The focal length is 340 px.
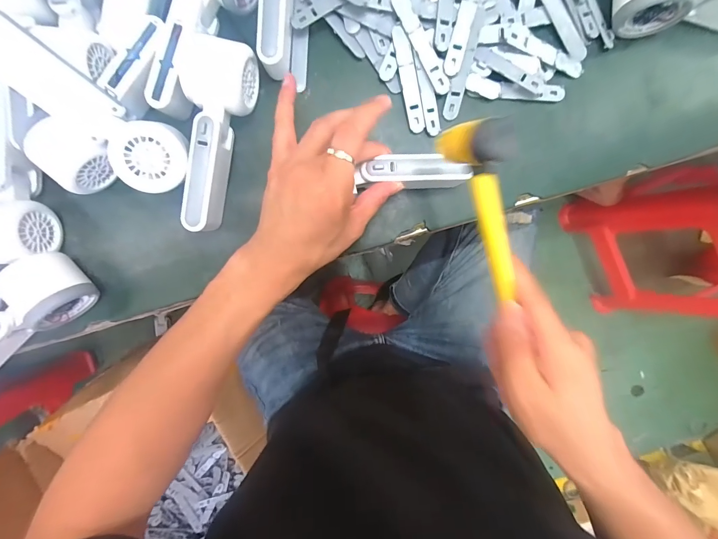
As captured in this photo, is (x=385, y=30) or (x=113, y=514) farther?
(x=385, y=30)

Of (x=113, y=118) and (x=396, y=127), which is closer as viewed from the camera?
(x=113, y=118)

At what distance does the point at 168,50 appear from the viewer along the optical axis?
29.1 centimetres

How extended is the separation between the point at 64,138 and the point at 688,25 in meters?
0.583

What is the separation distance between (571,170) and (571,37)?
4.92 inches

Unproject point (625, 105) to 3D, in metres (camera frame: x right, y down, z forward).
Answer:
(0.266, -0.164, 0.338)

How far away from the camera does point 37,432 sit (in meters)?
0.563

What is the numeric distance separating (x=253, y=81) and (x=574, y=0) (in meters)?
0.312

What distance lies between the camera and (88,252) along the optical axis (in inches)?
13.37

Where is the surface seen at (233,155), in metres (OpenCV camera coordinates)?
(-0.125, -0.113, 0.336)

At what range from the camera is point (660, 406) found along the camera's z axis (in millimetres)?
1123

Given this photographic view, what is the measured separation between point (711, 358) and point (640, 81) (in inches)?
51.52

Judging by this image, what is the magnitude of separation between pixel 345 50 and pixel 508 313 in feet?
0.945

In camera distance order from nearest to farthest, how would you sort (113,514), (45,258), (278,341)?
(113,514)
(45,258)
(278,341)

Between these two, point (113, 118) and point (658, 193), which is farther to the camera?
point (658, 193)

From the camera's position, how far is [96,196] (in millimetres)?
329

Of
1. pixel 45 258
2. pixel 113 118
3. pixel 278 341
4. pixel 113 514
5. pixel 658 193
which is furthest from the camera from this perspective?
pixel 658 193

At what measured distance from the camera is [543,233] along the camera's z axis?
1.124 meters

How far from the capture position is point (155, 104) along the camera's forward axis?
0.298m

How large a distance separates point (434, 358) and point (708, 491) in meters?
1.110

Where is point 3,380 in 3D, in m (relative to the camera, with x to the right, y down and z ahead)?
(-0.760, 0.236, 0.724)

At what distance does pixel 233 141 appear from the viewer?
1.090 feet

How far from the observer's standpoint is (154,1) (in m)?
0.295
